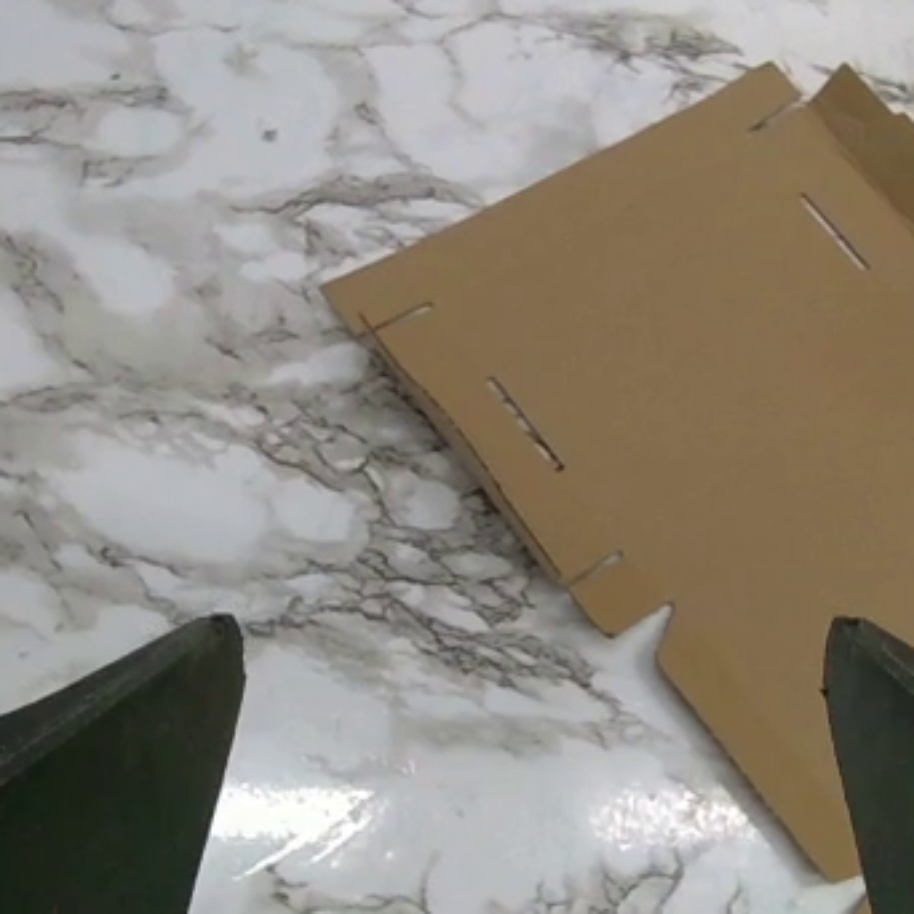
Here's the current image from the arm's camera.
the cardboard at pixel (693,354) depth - 468 mm.
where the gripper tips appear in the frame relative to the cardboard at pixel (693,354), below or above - Below.
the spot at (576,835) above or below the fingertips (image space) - Below.
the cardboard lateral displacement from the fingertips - 60 mm to the right.
